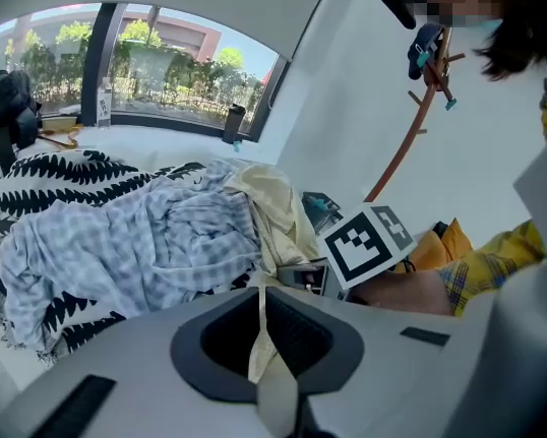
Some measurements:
1. How much farther into the scene does the point at (344, 183) lie than the point at (207, 308)? Give it in centimeters.
about 123.3 centimetres
2. I need to know: is the point at (234, 100) over 33 centimetres from the camera?
yep
3. Where along the depth axis is the point at (177, 212), counting from the camera? Give it in centimeters.
about 21.0 centimetres
